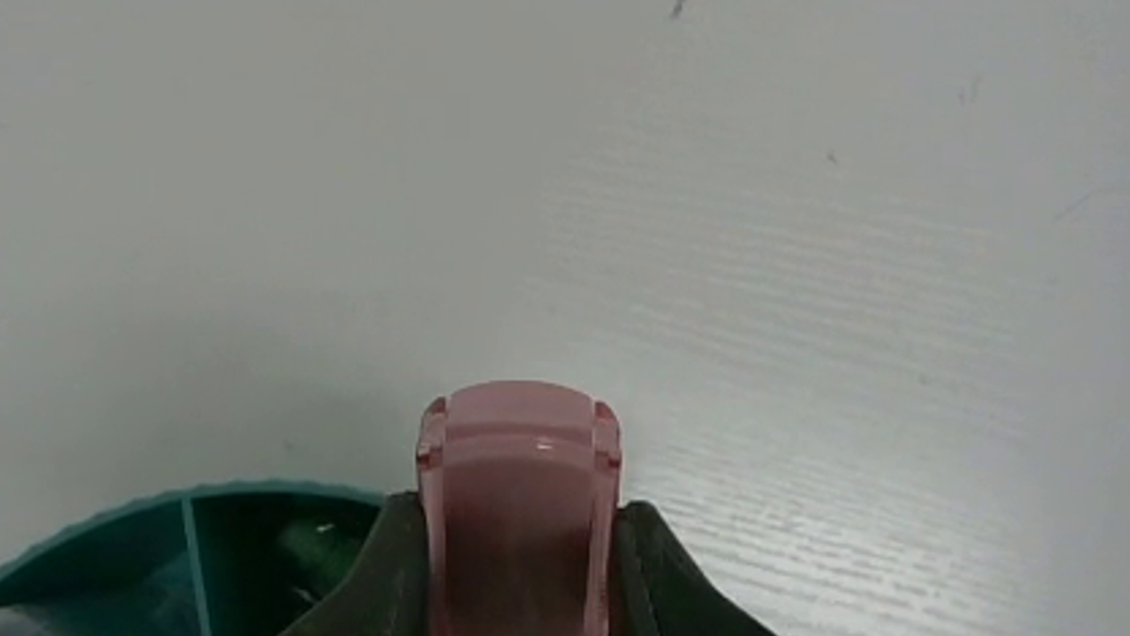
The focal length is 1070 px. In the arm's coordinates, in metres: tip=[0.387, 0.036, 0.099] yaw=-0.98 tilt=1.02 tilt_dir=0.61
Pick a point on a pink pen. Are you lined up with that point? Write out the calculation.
Pink pen: pixel (514, 455)
Going straight down, the gripper lands at: (529, 527)
Error right in the image ≈ -0.002 m
Error up in the image ≈ 0.008 m
Image right, in the arm's axes = (cos(yaw), sin(yaw)) = (cos(-0.98), sin(-0.98)) = (0.557, -0.830)
Image up, in the arm's axes = (-sin(yaw), cos(yaw)) = (0.830, 0.557)
Move = error right × image right + error up × image up = -0.002 × (0.557, -0.830) + 0.008 × (0.830, 0.557) = (0.006, 0.006) m
Goal = tip + move = (0.387, 0.036) + (0.006, 0.006) = (0.393, 0.042) m
Distance to move = √(0.006² + 0.006²) = 0.008 m
Lined up (within 0.02 m)? 0.008 < 0.02, so yes
